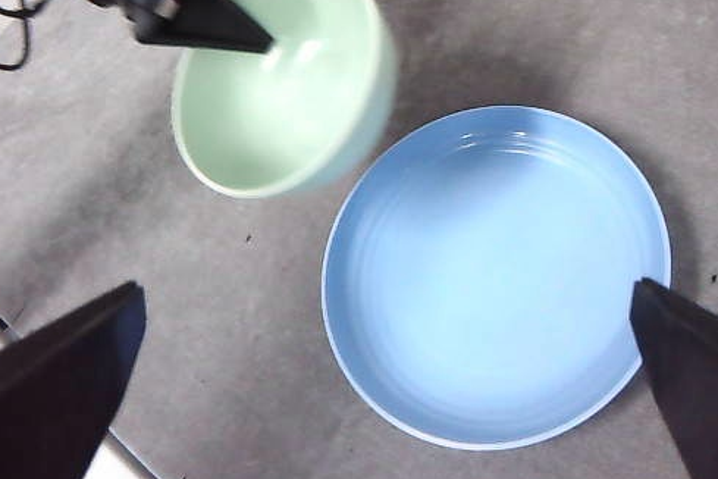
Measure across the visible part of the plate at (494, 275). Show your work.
Actual size ≈ 19.5 cm
Edge pixels: (435, 443), (551, 111)
Size in the image = √((551 − 435)² + (443 − 111)²) = 352 px
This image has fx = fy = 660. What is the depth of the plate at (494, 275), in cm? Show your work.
Depth = focal length × actual size ÷ size in the image = 660 × 19.5 ÷ 352 = 36.6 cm
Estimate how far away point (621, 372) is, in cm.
31.9
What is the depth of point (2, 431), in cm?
8.5
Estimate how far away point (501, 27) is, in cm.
47.7
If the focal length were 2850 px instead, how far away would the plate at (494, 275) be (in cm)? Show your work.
Depth = focal length × actual size ÷ size in the image = 2850 × 19.5 ÷ 352 = 157.9 cm
